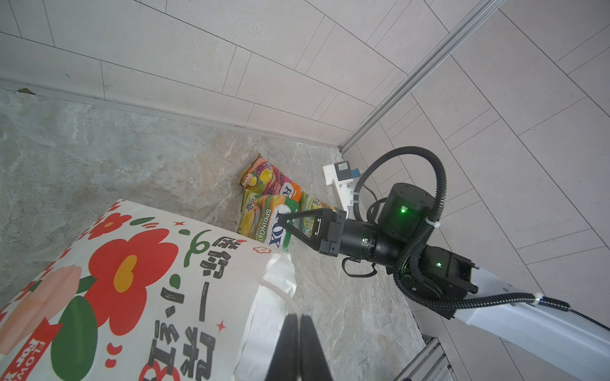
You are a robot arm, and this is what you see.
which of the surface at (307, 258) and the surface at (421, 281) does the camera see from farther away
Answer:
The surface at (307, 258)
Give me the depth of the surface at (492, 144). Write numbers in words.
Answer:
Five hundred ninety-two millimetres
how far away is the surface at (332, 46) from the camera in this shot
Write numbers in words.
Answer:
Five hundred fifty millimetres
